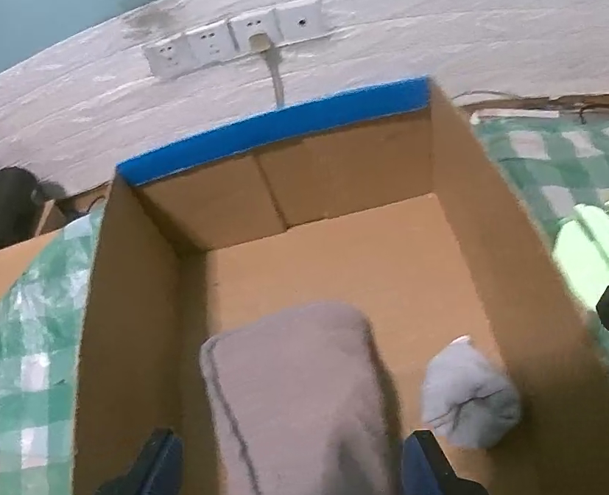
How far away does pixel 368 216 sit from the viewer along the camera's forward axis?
35.6 centimetres

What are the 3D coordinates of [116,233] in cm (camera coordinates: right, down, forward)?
(-12.1, -1.2, 27.5)

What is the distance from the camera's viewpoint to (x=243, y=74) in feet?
2.777

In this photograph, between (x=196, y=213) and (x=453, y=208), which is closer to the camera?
(x=453, y=208)

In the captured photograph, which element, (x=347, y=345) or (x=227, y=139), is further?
(x=227, y=139)

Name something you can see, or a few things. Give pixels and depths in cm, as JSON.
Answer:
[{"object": "balled light-grey sock", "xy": [470, 401], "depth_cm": 21.8}, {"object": "blue-edged cardboard box", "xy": [536, 294], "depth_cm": 19.7}, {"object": "pale green cloth", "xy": [605, 258], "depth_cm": 26.1}, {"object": "folded grey towel", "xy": [308, 449], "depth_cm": 21.3}]

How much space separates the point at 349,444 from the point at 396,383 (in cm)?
7.6

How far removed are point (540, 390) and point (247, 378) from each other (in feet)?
0.562

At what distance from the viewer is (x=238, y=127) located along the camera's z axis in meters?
0.288

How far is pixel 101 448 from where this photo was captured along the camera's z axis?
186 mm

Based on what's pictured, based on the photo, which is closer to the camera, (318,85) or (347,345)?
(347,345)

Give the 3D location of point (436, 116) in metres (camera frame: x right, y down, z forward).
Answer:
(0.087, -0.090, 0.286)

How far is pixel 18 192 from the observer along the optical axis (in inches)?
33.35

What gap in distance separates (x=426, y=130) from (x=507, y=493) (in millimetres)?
241

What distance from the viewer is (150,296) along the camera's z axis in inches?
11.66

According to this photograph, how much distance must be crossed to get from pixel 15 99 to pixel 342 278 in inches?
34.01

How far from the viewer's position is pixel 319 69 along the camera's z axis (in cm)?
85.3

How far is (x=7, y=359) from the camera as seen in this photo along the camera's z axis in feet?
1.114
